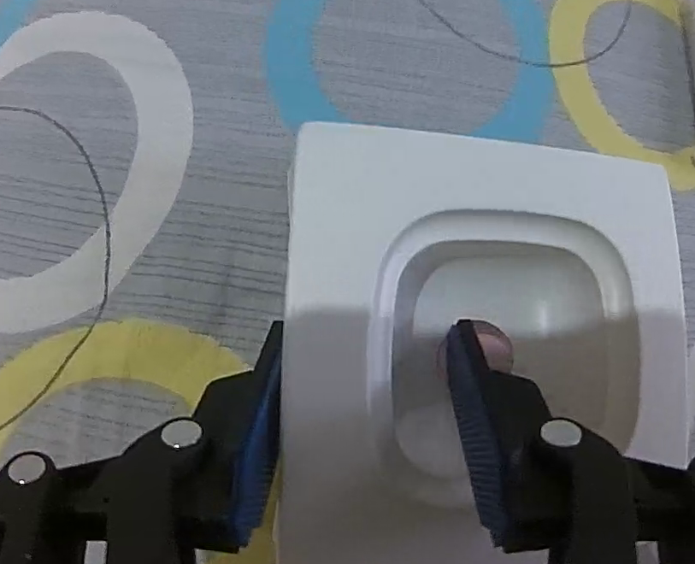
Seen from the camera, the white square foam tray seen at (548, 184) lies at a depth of 107 millimetres.
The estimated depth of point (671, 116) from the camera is 170 millimetres.
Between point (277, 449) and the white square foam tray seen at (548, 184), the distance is 78 millimetres.
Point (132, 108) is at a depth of 147 millimetres.
